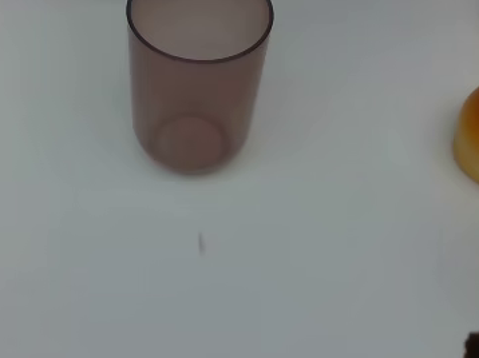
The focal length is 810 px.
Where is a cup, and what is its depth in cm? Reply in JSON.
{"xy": [200, 19], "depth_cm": 39.9}
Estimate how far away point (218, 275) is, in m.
0.398
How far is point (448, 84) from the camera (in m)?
0.485
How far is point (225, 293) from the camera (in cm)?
39.3
